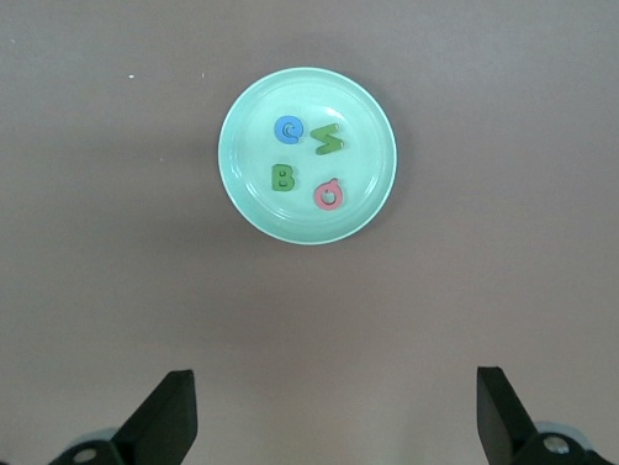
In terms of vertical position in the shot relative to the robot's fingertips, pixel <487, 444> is further down.
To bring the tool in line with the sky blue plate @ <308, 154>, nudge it left.
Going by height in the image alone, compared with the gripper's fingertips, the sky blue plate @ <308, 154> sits higher.
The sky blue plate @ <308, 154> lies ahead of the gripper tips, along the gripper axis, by 396 mm.
